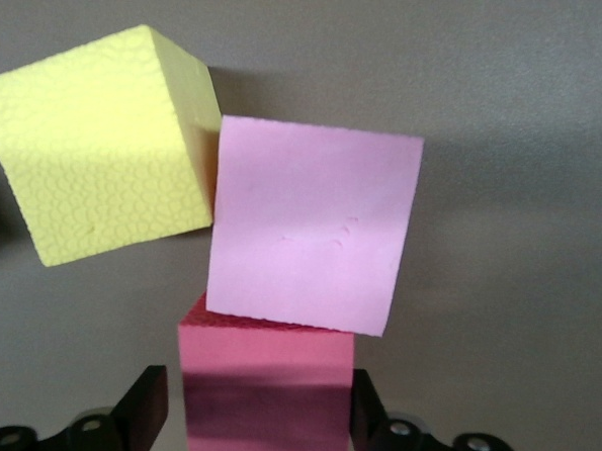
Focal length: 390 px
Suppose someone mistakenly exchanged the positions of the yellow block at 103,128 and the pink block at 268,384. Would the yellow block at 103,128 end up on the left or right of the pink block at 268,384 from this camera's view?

right

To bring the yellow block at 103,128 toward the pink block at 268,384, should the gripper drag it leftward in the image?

no

